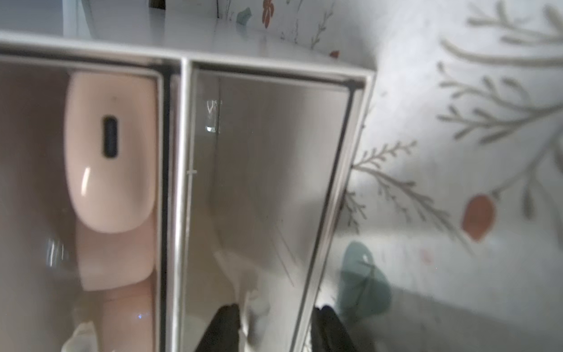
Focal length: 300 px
Prompt: What's nearer the camera in this picture, the surface at <419, 86> or the surface at <550, 112>?
Response: the surface at <550, 112>

Prompt: how far the surface at <550, 112> from the surface at <457, 331>
I need it in mm.
Response: 42 millimetres

Prompt: Roughly how far is the surface at <350, 135> from the surface at <399, 38> in the actual scene? I need it in mm.
Response: 27 millimetres

Prompt: Could you figure out which of the surface at <399, 38> and the surface at <348, 306> is farther away?
Response: the surface at <348, 306>

Prompt: The surface at <419, 86> is how far from the surface at <393, 351>? I need it in mm.
Response: 61 millimetres

Prompt: how much deeper in the frame is the surface at <350, 135> than the surface at <457, 331>
I need it in mm.
Response: 23 millimetres

Prompt: What's the z-distance of the surface at <393, 351> from the camera? I need it in mm.
Response: 80 millimetres

